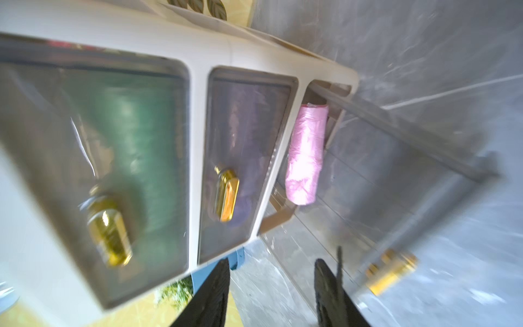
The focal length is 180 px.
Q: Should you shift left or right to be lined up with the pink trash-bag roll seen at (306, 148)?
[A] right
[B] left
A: A
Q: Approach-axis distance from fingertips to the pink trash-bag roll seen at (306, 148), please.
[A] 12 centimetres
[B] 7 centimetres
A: A
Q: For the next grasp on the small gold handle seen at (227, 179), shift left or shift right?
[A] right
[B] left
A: B
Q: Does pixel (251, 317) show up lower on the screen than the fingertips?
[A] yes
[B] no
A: A
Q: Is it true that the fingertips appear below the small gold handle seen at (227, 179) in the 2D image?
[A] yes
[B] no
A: A
